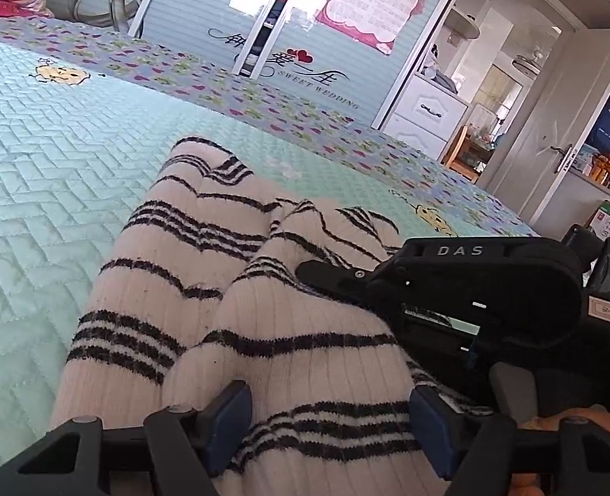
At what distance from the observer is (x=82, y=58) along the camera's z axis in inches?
25.39

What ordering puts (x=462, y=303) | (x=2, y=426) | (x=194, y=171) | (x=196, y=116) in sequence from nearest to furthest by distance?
(x=2, y=426) → (x=462, y=303) → (x=194, y=171) → (x=196, y=116)

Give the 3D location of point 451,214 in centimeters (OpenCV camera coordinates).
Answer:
(27.0, -6.5, 77.7)

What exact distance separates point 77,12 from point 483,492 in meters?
2.427

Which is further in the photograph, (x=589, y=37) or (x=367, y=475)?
(x=589, y=37)

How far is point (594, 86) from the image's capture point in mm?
2153

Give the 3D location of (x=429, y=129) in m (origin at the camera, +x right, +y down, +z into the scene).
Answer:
(0.667, -0.651, 2.251)

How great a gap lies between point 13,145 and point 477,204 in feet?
3.326

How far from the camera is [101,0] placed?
69.35 inches

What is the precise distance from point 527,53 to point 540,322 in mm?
3627

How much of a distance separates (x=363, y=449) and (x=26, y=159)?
28.1 centimetres

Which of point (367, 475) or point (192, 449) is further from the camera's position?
point (367, 475)

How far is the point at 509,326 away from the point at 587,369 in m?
0.042

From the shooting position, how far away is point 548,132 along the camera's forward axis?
250.2 centimetres

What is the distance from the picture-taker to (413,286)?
19.0 cm

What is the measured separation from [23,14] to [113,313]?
1.249m

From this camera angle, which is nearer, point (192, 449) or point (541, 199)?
point (192, 449)

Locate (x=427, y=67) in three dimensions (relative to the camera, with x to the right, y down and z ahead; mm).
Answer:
(630, -968, 2112)

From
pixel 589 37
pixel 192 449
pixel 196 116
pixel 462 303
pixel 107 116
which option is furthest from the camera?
pixel 589 37

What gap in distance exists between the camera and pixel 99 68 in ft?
2.073

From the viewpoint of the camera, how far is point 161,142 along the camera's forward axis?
40.2 centimetres

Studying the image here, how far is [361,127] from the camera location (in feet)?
4.212

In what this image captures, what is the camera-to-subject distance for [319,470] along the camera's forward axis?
0.365ft
